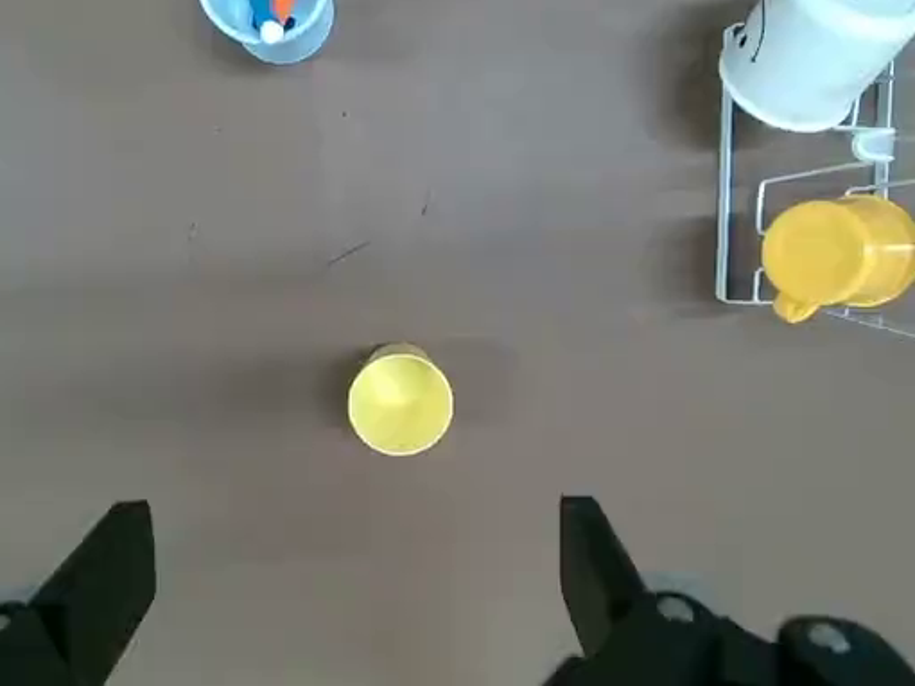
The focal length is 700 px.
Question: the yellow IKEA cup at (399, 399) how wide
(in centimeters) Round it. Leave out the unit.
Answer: 8

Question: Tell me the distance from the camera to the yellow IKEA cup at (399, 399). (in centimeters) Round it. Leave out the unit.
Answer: 53

